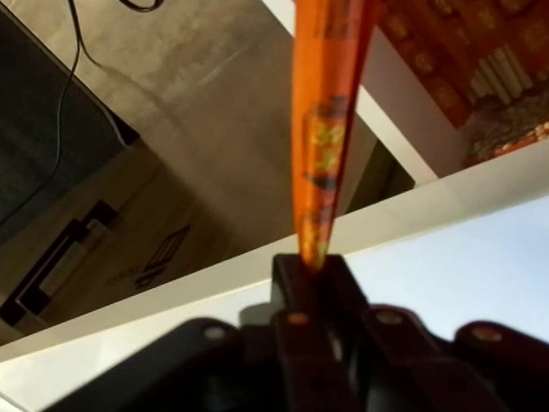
[request] From this vantage point, how far off is the point at (x=505, y=341)? (Unit: millimeters)
[reply] 123 mm.
[request] How far from the camera would you say the point at (x=204, y=77) is? (Unit: millimeters)
[reply] 1451 mm.
[request] Kindly provide the distance between the point at (x=6, y=6) and the point at (x=505, y=341). (Unit: millimeters)
[reply] 1711 mm.
[request] How much distance lies between the point at (x=22, y=76) and the point at (x=348, y=409), point to point? (Unit: millimeters)
[reply] 1832 mm.
[request] The point at (x=5, y=326): more than 580 mm from the lens or not?
[reply] Yes.
[request] Checking: how far is the point at (x=420, y=235) from my camera right now? (Unit: millimeters)
[reply] 294 mm.
